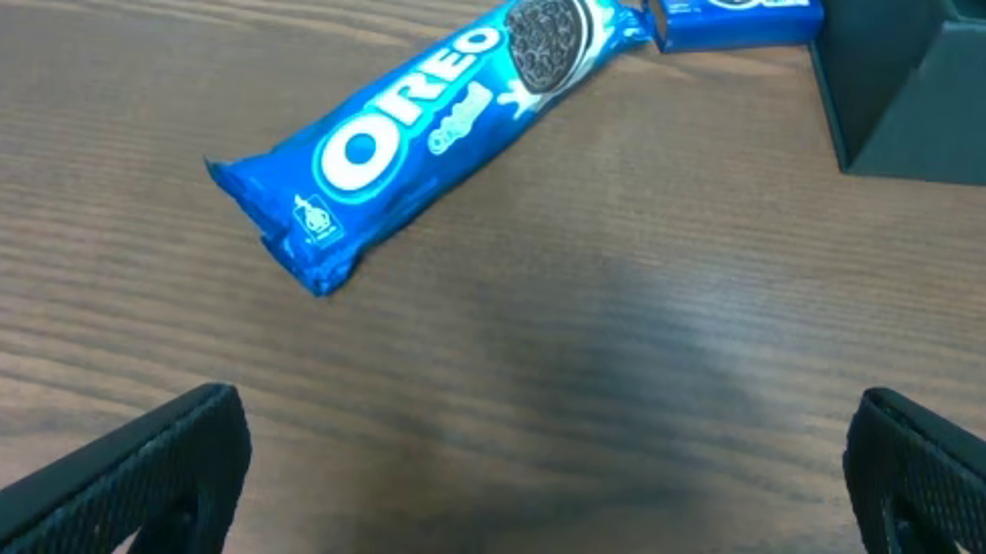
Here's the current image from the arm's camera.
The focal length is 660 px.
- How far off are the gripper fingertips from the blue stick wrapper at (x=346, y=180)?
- 0.140 metres
